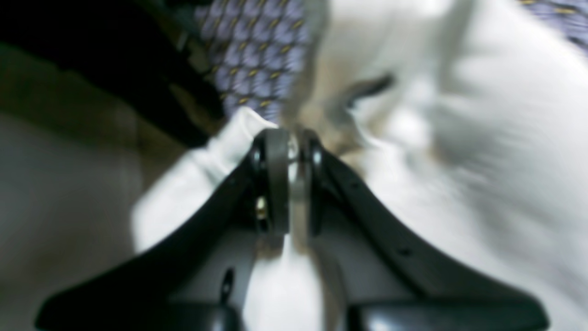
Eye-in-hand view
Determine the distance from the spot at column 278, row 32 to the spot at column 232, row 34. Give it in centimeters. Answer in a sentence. A string stretched from the spot at column 278, row 32 to the spot at column 232, row 34 would measure 5.3 cm.
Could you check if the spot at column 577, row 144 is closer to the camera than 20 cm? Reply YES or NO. YES
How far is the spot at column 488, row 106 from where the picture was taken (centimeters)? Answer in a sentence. The camera is separated from the spot at column 488, row 106 by 13.3 cm.
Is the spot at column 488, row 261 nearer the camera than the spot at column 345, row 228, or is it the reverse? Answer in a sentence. In the comparison between the spot at column 488, row 261 and the spot at column 345, row 228, the closer to the camera is the spot at column 345, row 228.
